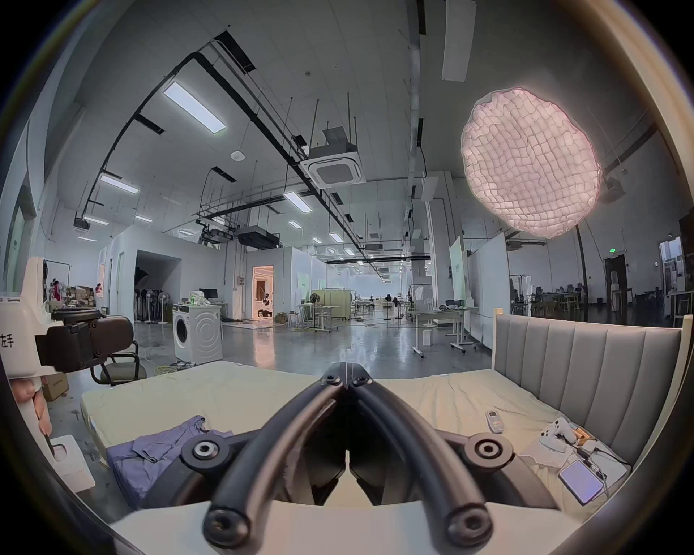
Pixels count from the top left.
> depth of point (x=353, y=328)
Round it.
620 cm.
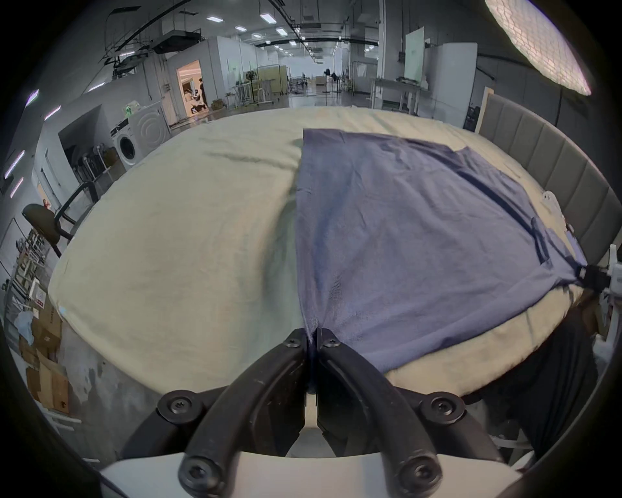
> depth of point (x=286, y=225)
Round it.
21 cm.
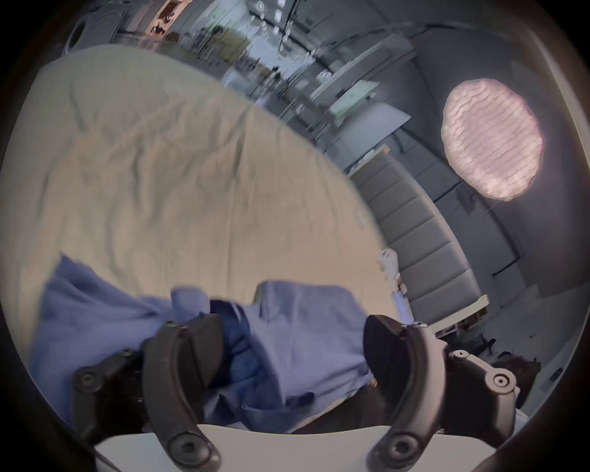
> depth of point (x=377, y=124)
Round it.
249 cm.
